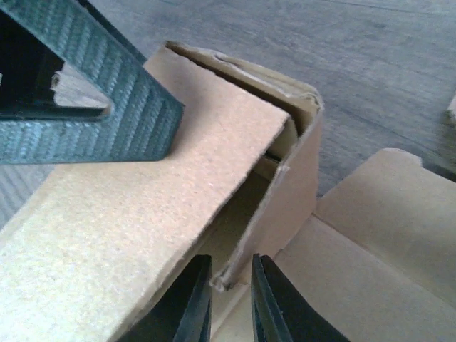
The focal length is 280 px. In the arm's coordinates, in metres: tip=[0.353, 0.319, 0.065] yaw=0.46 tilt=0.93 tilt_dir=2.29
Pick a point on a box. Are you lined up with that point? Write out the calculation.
Box: pixel (97, 245)
Going straight down, the gripper lands at: (231, 271)
Gap right in the image ~ -0.022 m
Gap up in the image ~ 0.002 m
Image right, in the arm's axes = (cos(yaw), sin(yaw)) = (cos(0.46), sin(0.46)) = (0.896, 0.444)
Image up, in the arm's axes = (-sin(yaw), cos(yaw)) = (-0.444, 0.896)
Move = gap right * image right + gap up * image up = -0.022 * (0.896, 0.444) + 0.002 * (-0.444, 0.896) = (-0.021, -0.008) m
Goal = tip + move = (0.353, 0.319) + (-0.021, -0.008) = (0.332, 0.311) m
Length of the move = sqrt((-0.021)**2 + (-0.008)**2) = 0.022 m
Lined up (within 0.02 m)? 0.022 >= 0.02, so no
